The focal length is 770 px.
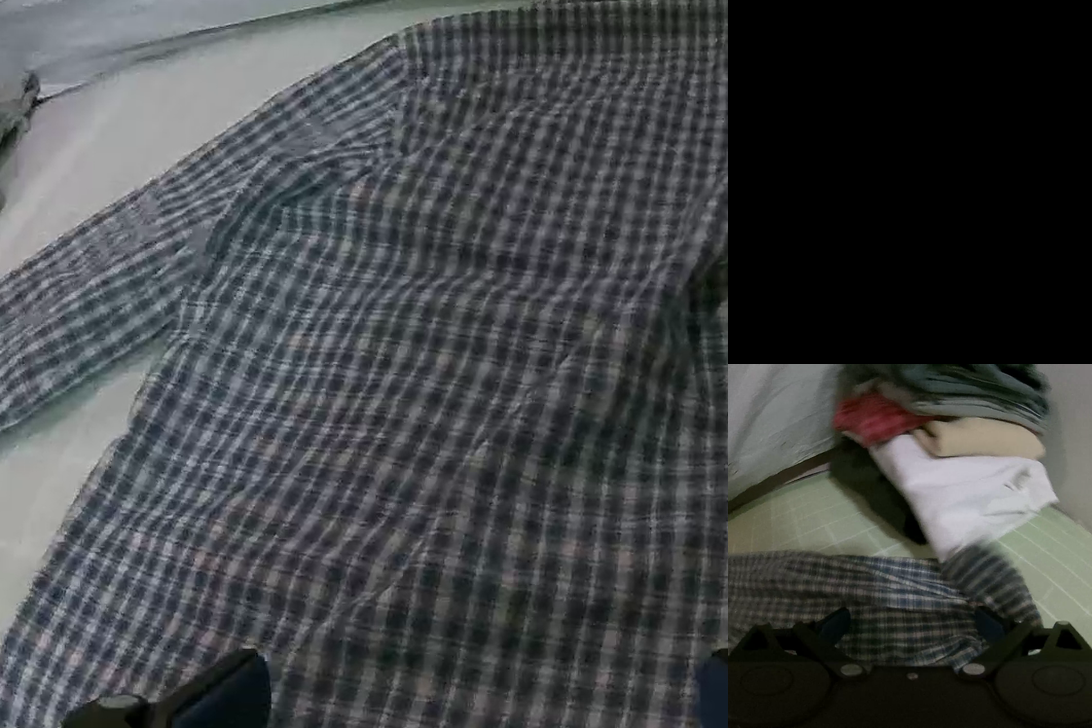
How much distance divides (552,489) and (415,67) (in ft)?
0.945

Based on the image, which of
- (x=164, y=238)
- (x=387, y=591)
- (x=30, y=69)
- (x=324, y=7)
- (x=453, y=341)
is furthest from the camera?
(x=30, y=69)

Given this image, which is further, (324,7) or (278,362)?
(324,7)

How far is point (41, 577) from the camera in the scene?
299 millimetres

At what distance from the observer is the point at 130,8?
24.17 inches

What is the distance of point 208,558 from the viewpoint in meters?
0.279

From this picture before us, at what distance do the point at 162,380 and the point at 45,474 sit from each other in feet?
0.246

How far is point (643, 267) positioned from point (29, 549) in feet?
0.945

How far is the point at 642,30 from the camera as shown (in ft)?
1.293

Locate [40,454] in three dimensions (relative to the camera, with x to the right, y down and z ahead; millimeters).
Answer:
(-160, 38, 352)

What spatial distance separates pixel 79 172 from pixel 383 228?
309mm

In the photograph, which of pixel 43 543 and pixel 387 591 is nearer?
pixel 387 591

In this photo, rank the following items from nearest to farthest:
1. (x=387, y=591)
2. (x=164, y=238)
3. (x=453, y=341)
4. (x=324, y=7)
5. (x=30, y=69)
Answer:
(x=387, y=591) < (x=453, y=341) < (x=164, y=238) < (x=324, y=7) < (x=30, y=69)

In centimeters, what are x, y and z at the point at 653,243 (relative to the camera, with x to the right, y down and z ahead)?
(11.5, -5.1, 29.5)

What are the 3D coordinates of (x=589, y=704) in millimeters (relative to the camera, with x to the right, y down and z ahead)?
(62, 95, 193)

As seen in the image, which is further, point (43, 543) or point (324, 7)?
point (324, 7)

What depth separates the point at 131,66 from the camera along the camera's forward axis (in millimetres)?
664

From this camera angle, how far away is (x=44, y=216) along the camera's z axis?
0.515 metres

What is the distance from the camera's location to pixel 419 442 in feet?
0.920

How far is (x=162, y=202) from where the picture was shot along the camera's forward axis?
0.450m

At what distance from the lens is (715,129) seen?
1.071ft

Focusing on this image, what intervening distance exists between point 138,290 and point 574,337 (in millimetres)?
219

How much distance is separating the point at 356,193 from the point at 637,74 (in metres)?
0.159
